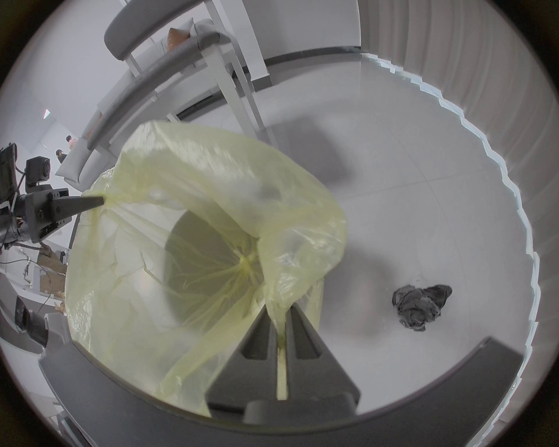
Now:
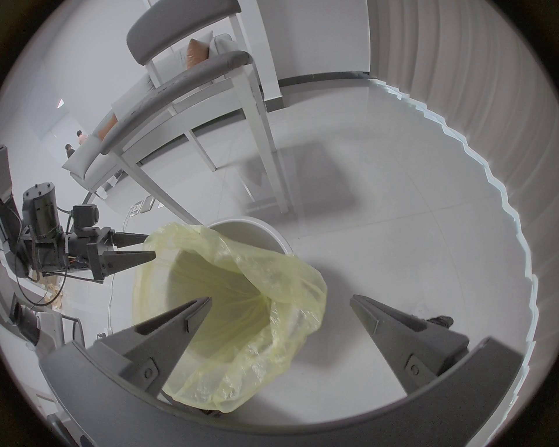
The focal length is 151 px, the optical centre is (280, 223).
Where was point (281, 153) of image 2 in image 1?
[271, 130]
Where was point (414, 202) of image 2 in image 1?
[408, 173]
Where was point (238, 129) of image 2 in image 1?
[226, 112]
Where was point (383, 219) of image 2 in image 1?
[376, 190]
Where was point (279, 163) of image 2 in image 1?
[269, 141]
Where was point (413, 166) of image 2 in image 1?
[407, 137]
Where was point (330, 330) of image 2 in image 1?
[325, 303]
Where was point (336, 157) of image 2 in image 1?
[326, 131]
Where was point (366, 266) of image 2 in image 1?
[360, 237]
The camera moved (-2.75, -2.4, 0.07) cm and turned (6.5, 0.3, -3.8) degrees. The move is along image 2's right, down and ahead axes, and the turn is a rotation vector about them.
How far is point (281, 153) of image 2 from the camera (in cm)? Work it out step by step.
Same point in image 1: (271, 130)
Lens distortion: too large to triangulate
Estimated depth: about 68.7 cm
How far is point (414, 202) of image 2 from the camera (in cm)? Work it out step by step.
Same point in image 1: (408, 173)
Lens distortion: too large to triangulate
Estimated depth: about 42.6 cm
